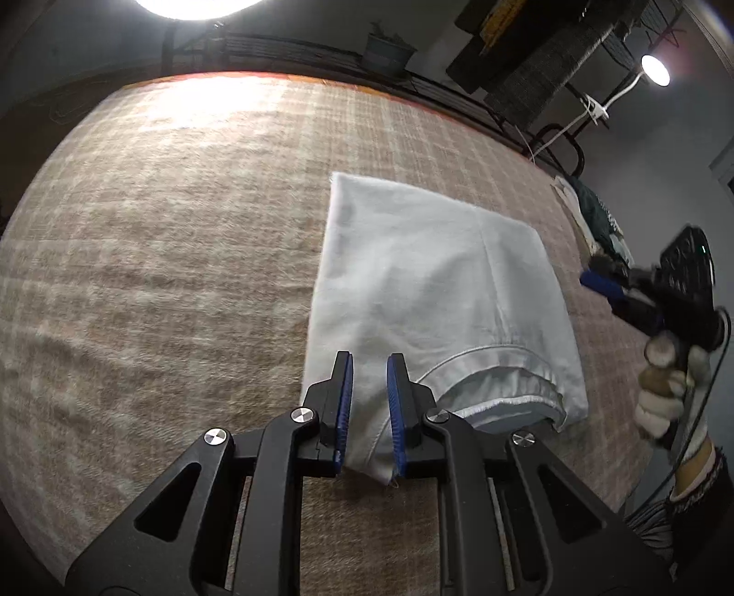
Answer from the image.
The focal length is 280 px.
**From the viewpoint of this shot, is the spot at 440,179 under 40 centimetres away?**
yes

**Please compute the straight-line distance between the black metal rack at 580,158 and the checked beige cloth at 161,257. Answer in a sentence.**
It comes to 129.3 centimetres.

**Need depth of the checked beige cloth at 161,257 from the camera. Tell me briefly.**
Looks like 15.5 centimetres.

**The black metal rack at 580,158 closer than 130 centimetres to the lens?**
yes

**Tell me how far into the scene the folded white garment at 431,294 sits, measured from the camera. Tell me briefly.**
About 19.1 centimetres from the camera.

